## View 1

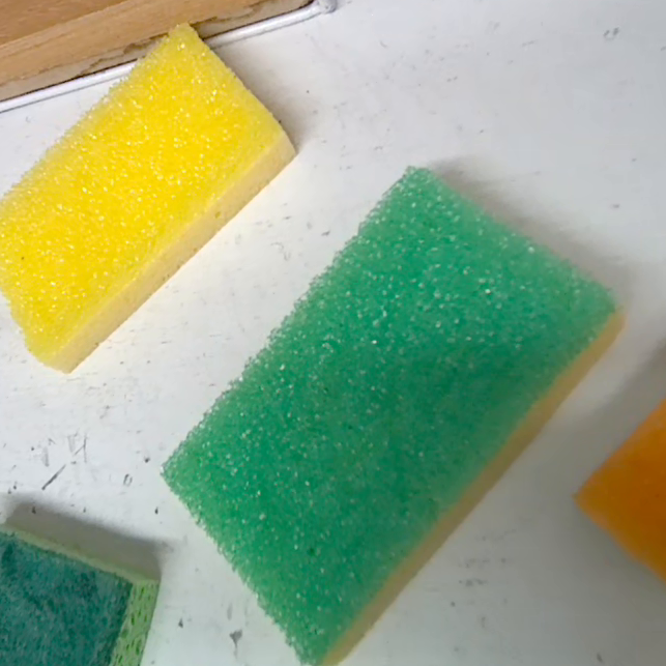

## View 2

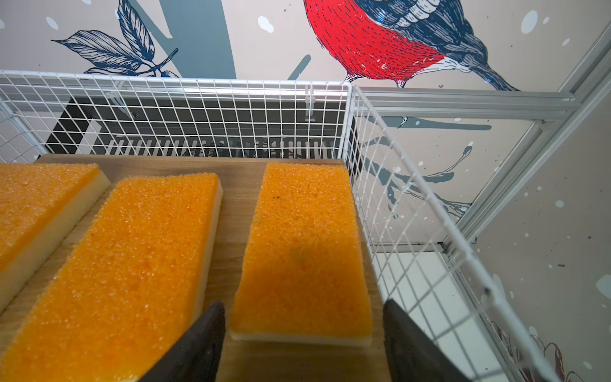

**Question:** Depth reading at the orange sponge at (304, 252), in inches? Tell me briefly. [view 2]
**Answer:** Looks like 4.9 inches.

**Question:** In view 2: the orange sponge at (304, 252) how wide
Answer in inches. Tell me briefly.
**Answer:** My estimate is 2.6 inches.

